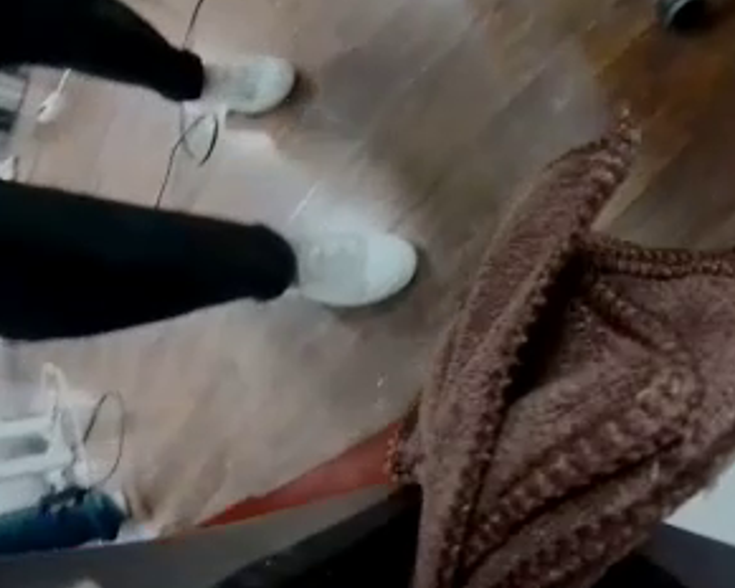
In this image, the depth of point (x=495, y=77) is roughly 0.443 m.
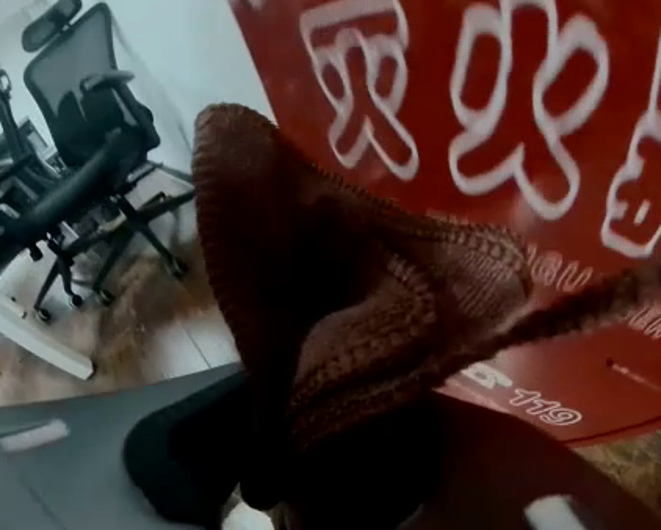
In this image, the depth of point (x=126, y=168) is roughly 0.470 m.
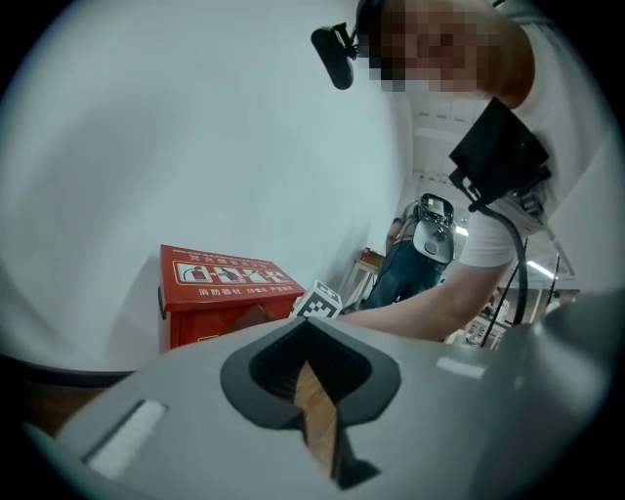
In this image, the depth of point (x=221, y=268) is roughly 0.282 m.
